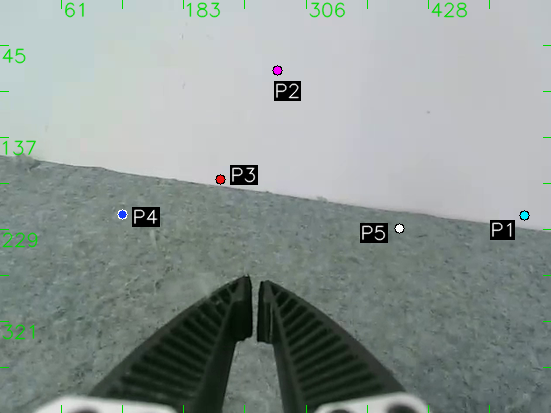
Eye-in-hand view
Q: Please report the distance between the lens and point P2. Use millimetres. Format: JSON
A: {"estimate_mm": 446}
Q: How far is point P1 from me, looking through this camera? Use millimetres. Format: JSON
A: {"estimate_mm": 486}
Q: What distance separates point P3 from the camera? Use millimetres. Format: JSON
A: {"estimate_mm": 549}
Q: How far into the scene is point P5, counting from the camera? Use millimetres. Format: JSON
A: {"estimate_mm": 483}
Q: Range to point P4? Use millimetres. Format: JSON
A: {"estimate_mm": 494}
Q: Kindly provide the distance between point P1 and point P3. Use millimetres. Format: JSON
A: {"estimate_mm": 396}
